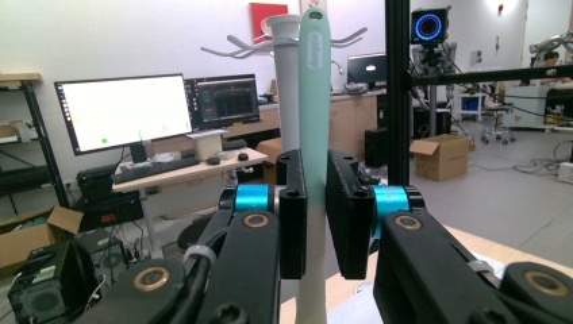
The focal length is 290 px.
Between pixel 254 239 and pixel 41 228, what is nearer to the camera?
pixel 254 239

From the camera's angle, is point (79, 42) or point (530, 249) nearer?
point (530, 249)

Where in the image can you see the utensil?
(314,81)

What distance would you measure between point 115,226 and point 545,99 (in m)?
5.580

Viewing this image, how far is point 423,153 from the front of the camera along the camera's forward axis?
2.725m

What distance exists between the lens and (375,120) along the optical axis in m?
3.534

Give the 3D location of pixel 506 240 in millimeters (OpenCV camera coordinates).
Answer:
(1321, 475, 1752)

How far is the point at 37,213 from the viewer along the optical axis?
210.4 cm

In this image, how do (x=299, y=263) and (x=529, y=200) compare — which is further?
(x=529, y=200)

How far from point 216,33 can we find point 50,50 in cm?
133.1

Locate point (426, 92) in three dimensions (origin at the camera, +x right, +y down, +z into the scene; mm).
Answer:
(1681, -841, 3518)

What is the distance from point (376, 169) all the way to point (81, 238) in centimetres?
256.8

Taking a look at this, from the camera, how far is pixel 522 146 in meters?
3.583

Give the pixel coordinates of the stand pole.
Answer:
(288, 87)

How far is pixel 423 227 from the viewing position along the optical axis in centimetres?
6.8

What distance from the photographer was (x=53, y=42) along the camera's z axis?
2.232 m

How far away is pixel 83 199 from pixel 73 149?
1.199m

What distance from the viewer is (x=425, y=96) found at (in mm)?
3584

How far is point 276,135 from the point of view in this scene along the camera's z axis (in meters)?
2.947
